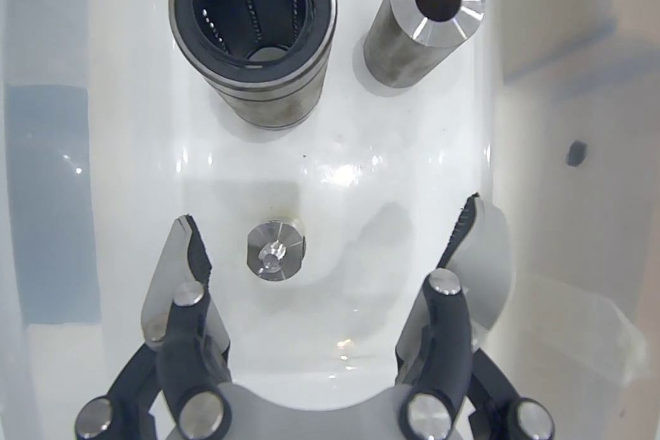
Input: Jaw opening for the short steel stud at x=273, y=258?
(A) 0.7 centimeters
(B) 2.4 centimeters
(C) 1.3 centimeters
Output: B
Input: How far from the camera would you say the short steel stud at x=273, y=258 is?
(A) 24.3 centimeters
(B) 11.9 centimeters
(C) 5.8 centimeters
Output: B
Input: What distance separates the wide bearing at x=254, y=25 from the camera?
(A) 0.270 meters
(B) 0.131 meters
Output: B
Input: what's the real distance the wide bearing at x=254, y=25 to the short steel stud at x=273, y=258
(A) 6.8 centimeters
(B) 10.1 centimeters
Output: B
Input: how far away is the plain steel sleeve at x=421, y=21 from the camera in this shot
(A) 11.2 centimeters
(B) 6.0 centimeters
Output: A
